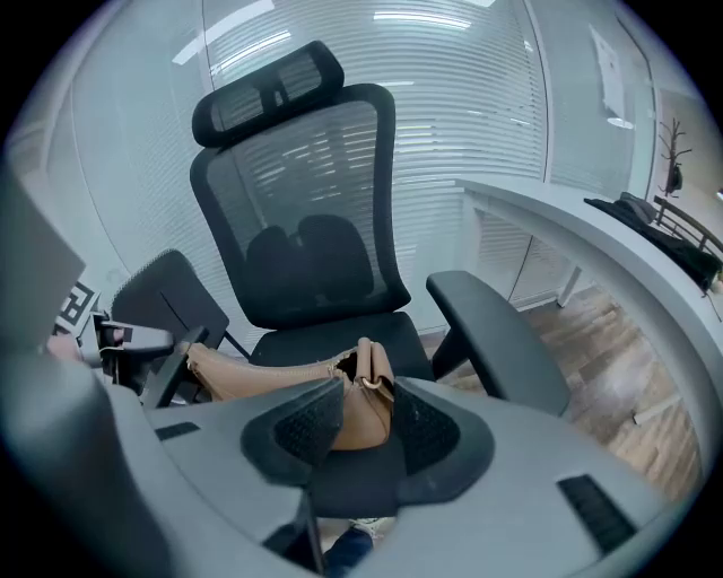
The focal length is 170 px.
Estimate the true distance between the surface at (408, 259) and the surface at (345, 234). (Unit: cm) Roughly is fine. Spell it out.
thirty-three centimetres
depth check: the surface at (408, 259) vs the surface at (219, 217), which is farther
the surface at (408, 259)
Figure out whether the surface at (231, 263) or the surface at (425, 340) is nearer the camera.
the surface at (231, 263)
